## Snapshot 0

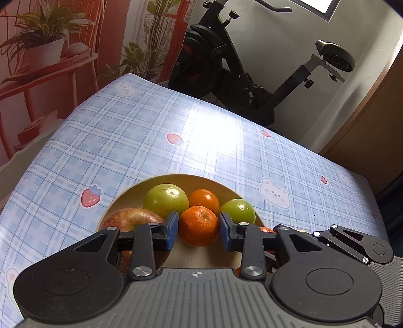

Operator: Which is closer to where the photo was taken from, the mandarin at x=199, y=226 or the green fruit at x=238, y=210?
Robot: the mandarin
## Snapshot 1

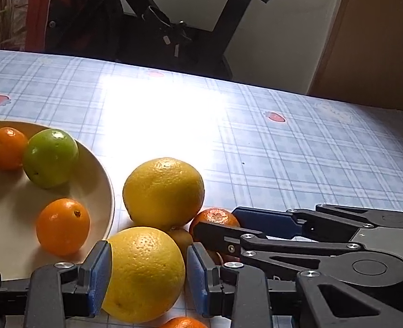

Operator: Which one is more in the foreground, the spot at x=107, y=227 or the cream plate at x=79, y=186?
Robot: the spot at x=107, y=227
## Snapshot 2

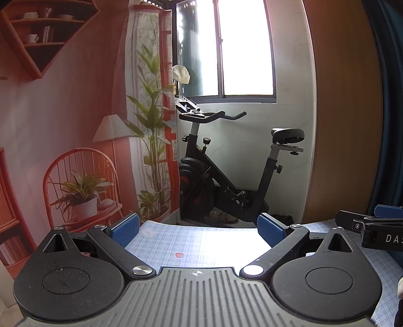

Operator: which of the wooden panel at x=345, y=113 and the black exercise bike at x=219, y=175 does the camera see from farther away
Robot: the black exercise bike
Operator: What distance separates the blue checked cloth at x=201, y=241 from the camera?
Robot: 23.4 inches
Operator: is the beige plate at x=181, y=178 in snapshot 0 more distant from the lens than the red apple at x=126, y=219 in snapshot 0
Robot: yep
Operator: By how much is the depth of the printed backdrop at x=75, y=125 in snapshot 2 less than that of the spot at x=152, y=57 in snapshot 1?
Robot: 17.8 inches
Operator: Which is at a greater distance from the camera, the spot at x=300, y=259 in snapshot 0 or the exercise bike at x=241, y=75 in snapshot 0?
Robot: the exercise bike at x=241, y=75 in snapshot 0
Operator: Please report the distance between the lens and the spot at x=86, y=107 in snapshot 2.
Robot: 27.3 inches
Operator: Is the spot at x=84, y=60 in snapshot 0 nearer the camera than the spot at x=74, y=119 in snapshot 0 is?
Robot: nope
